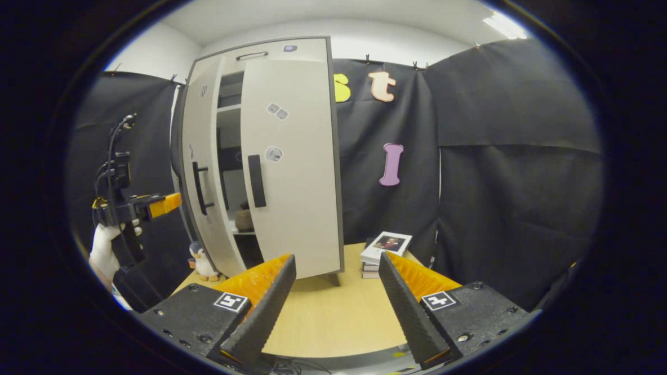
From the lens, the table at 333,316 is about 46.4 cm away.
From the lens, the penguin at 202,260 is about 58.8 cm away.
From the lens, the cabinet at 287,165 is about 45.4 cm away.
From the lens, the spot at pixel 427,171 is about 108.8 cm away.
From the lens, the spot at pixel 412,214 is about 115.8 cm away.
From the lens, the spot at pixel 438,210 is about 114.7 cm away.
